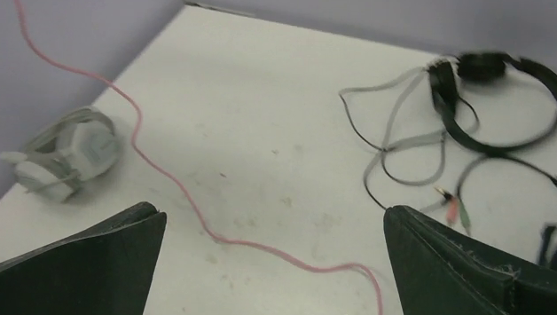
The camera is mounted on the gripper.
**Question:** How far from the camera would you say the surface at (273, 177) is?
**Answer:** About 59.3 cm.

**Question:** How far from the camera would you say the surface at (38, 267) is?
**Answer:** About 8.2 cm.

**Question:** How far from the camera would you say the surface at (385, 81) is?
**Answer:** About 64.4 cm.

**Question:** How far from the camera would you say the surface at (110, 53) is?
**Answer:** About 85.7 cm.

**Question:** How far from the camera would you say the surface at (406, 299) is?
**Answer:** About 12.7 cm.

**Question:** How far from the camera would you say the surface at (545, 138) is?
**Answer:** About 51.3 cm.

